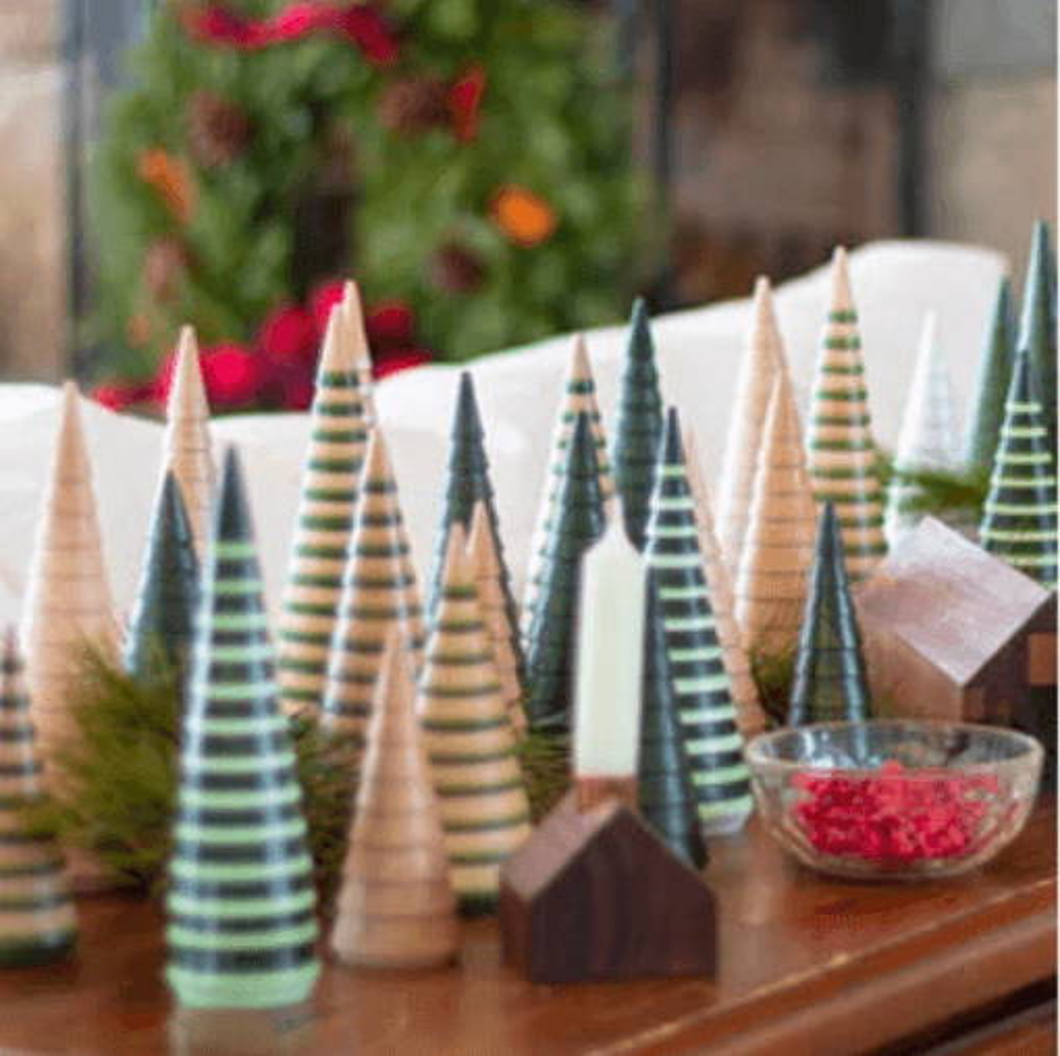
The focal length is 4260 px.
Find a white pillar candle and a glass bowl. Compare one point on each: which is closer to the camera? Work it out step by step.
White pillar candle: pixel (610, 657), depth ~ 120.3 cm
Glass bowl: pixel (894, 795), depth ~ 133.0 cm
Compare the depths: 120.3 < 133.0
Closer: white pillar candle
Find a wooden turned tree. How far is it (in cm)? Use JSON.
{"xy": [323, 520], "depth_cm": 136.6}
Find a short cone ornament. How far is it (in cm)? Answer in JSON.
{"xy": [237, 799], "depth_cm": 118.5}
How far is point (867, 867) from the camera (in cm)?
132.7
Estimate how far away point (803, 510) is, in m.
1.497
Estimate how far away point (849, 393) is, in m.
1.562
